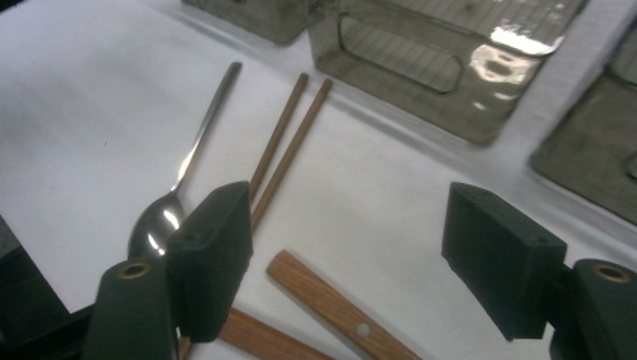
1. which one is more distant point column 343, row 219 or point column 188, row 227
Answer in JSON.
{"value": "point column 343, row 219"}
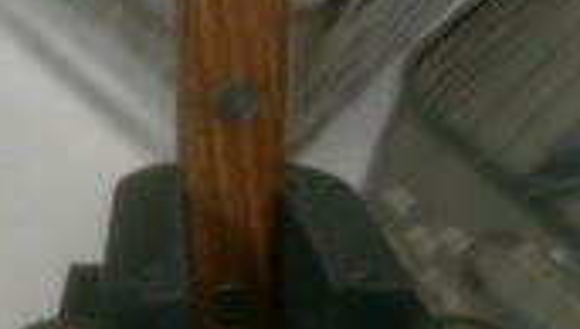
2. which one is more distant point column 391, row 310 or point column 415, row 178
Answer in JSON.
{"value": "point column 415, row 178"}
